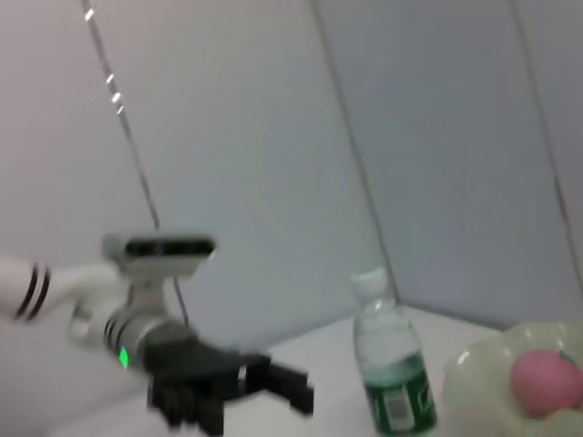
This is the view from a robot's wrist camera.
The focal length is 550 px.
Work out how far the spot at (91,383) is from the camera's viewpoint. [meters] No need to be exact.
Approximately 0.83m.

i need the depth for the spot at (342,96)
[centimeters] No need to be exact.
I'd estimate 97cm.

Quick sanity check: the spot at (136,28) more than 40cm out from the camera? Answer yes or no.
Yes.

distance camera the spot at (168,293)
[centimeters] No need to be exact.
That's 89cm.

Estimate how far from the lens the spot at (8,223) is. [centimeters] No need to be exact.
It's about 80cm away.

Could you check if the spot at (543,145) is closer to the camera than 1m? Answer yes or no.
Yes.

